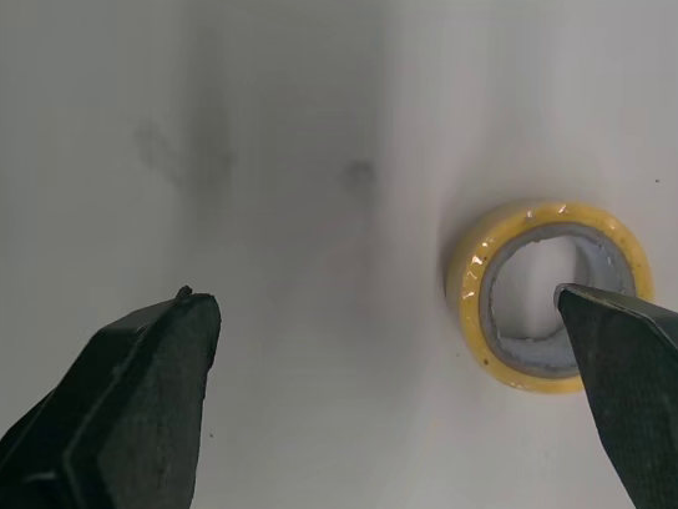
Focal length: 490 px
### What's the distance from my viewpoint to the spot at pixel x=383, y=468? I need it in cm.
12.9

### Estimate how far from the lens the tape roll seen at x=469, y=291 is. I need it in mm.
107

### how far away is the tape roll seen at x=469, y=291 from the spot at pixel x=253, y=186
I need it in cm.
5.8

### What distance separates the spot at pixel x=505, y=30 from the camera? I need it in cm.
11.3

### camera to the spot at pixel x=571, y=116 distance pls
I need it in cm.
11.6

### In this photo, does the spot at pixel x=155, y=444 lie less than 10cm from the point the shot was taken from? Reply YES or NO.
YES

